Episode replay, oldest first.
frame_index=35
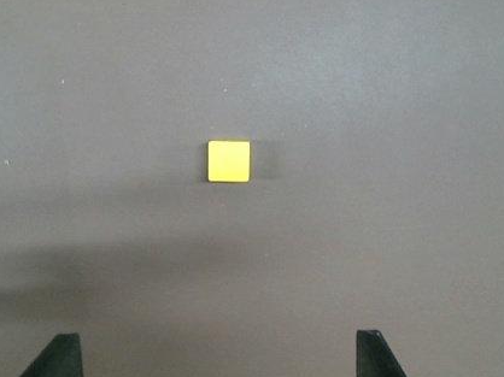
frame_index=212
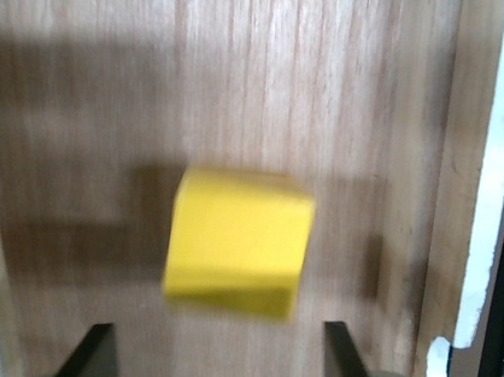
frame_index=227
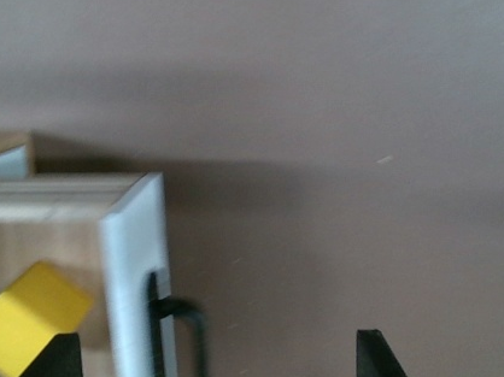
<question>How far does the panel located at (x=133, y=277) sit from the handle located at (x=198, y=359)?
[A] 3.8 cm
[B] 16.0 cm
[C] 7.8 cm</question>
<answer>C</answer>
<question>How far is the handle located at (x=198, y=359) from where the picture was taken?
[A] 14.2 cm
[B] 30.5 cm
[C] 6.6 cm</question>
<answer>B</answer>
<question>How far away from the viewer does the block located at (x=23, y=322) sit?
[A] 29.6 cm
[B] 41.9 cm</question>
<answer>A</answer>
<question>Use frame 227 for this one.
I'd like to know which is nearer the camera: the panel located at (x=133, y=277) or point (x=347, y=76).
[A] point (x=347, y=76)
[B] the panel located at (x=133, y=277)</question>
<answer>B</answer>
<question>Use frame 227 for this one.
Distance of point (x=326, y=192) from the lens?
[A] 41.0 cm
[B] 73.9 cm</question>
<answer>A</answer>
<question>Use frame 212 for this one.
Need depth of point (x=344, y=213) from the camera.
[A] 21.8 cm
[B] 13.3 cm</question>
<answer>A</answer>
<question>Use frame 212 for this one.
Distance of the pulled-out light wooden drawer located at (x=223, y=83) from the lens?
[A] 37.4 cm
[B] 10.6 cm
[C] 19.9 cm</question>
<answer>C</answer>
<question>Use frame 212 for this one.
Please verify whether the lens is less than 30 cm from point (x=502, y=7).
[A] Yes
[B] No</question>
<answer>A</answer>
